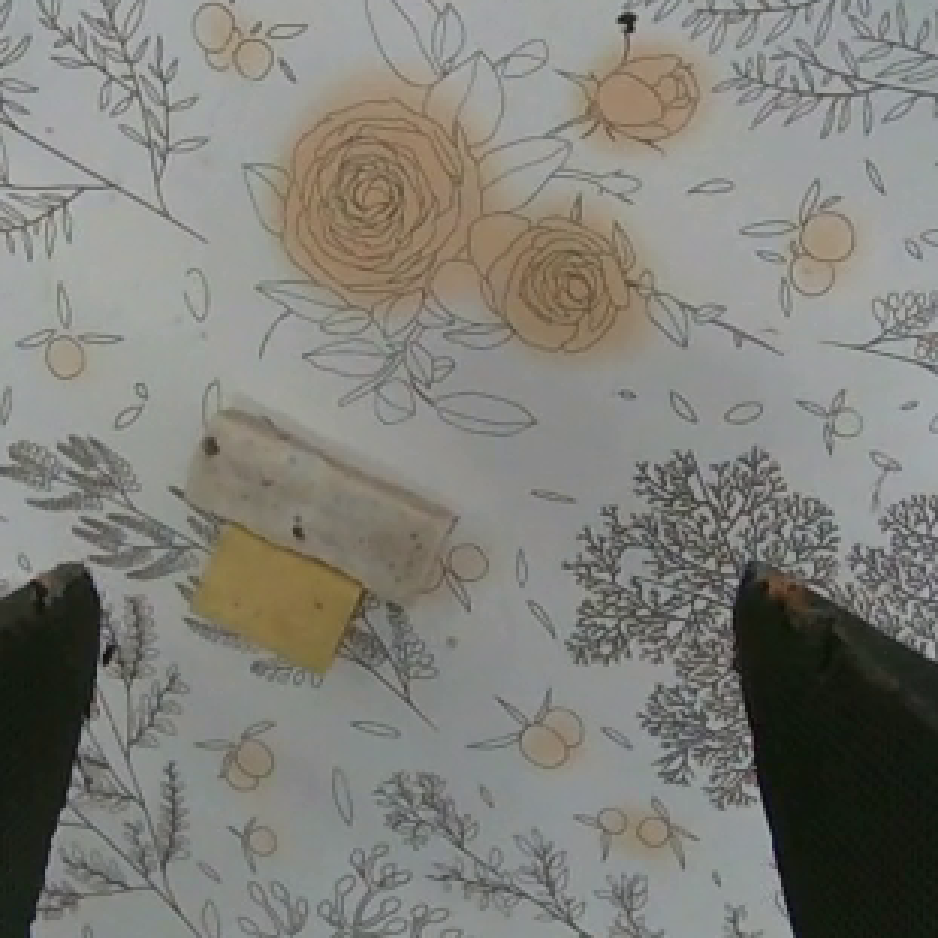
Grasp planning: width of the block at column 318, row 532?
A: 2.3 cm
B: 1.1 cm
A
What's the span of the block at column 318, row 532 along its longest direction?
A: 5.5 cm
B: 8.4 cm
A
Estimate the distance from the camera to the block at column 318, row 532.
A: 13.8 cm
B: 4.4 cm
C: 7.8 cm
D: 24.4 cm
D
